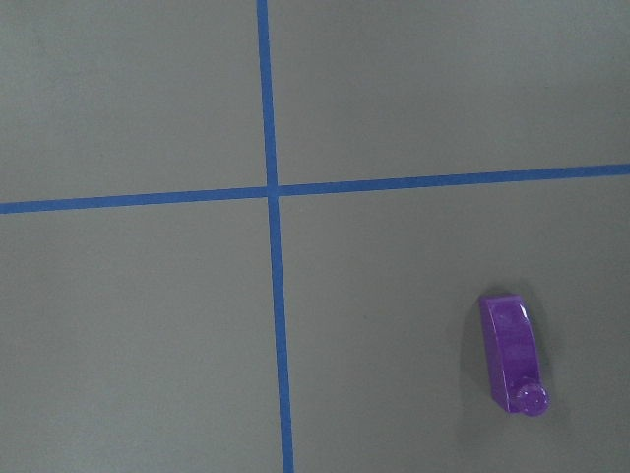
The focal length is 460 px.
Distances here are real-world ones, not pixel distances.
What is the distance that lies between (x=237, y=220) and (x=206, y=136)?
8.3 cm

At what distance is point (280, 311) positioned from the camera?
41.9 cm

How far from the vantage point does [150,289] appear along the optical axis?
42.2 centimetres

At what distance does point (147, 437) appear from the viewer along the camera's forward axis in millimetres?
419

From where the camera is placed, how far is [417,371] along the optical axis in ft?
1.36

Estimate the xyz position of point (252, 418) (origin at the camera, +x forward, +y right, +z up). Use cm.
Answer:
(41.7, -5.8, -16.3)

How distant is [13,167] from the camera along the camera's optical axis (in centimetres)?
42.8

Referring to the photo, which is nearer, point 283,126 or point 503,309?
point 503,309

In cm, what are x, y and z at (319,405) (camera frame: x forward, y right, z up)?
(41.7, 0.3, -15.1)

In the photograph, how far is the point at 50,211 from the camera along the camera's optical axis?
0.43 metres

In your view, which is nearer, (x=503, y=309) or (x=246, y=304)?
(x=503, y=309)

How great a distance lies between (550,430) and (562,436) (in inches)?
0.47

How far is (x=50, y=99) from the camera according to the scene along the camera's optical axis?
429mm

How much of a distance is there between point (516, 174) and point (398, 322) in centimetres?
17.2

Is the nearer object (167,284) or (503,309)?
(503,309)

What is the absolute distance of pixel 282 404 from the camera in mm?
417

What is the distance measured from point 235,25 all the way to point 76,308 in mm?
302

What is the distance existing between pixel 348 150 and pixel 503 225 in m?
0.16

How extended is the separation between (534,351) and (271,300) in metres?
0.23

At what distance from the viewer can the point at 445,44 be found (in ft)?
1.38

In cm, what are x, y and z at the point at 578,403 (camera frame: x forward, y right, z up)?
(41.2, 23.7, -14.8)
